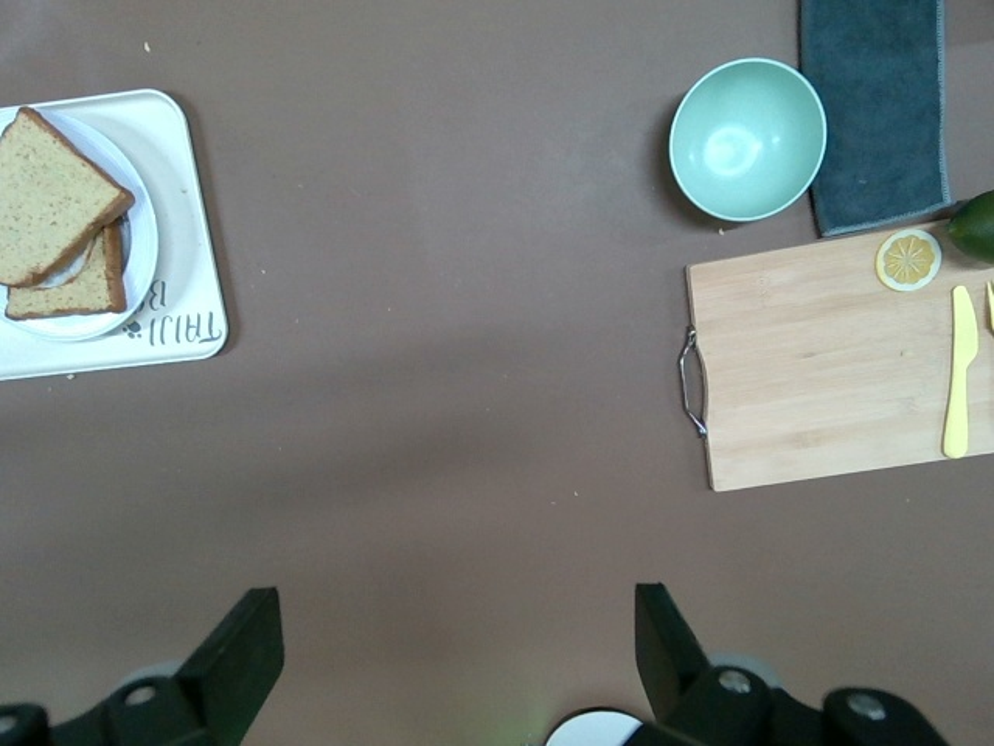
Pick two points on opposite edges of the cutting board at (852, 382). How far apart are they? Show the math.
Actual span ≈ 23.5 cm
Opposite edges: (832, 240), (865, 469)
Span in the image = sqrt((865 - 832)^2 + (469 - 240)^2) = 231 px
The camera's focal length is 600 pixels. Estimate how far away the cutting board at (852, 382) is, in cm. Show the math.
Depth = focal length * actual span / span in the image = 600 * 23.5 / 231 = 61.0 cm
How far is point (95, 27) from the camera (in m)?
0.572
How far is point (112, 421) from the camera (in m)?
0.652
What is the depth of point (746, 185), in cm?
55.6
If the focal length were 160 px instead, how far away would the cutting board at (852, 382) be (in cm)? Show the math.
Depth = focal length * actual span / span in the image = 160 * 23.5 / 231 = 16.3 cm
